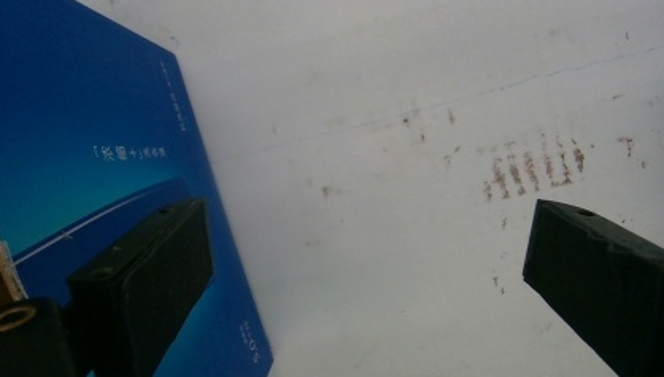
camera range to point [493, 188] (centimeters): 24.9
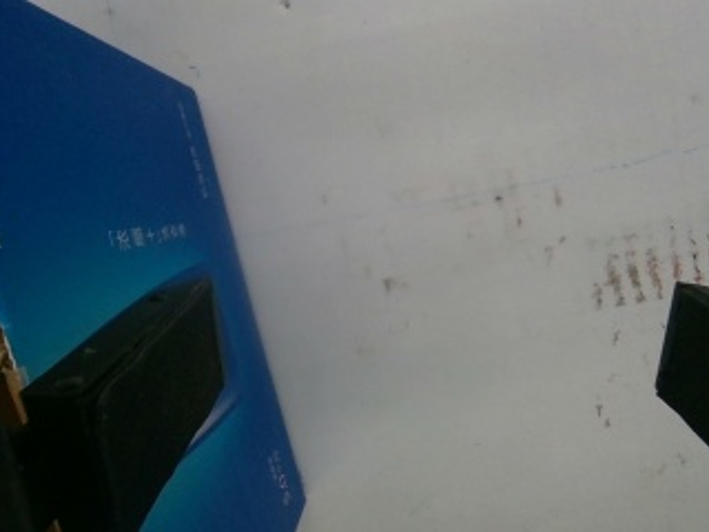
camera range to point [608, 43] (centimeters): 23.7
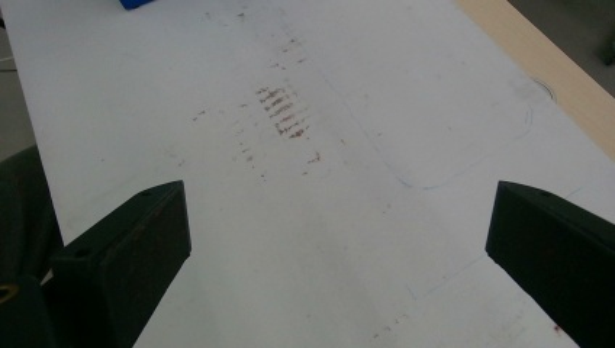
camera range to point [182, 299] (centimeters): 26.7
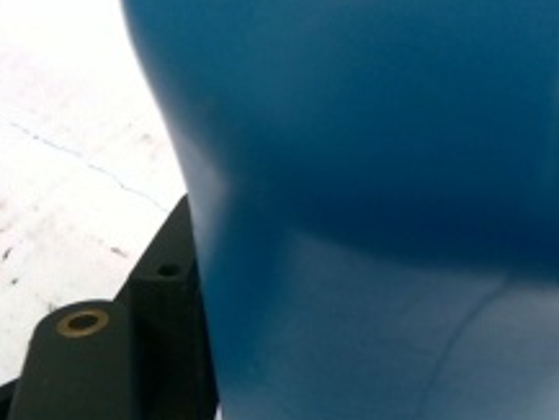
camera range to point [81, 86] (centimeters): 27.7
